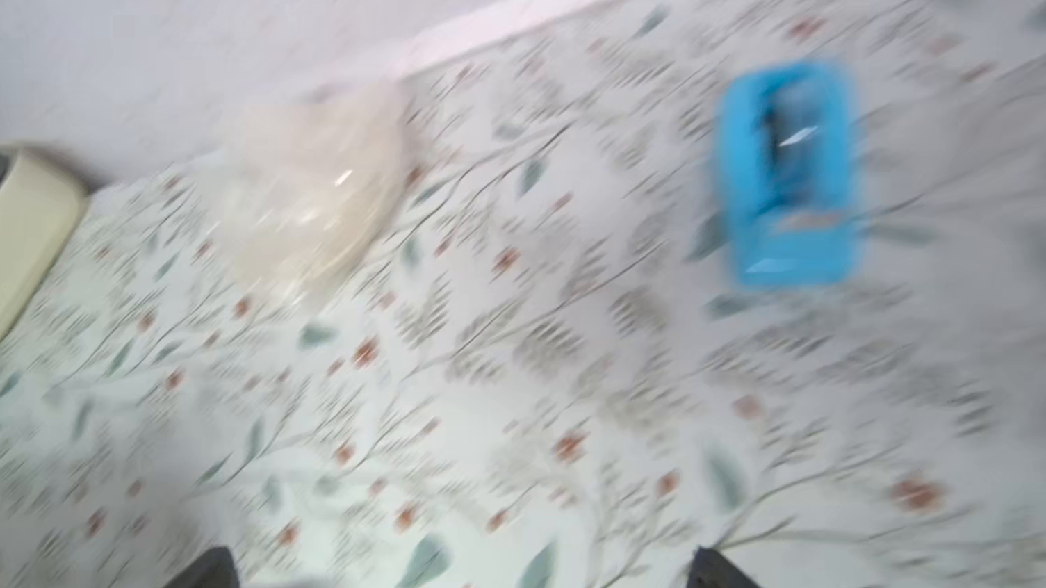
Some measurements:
### how long the blue tape dispenser is? Round it.
10 cm.

### How far is the blue tape dispenser from me, looking through this camera? Round it.
23 cm.

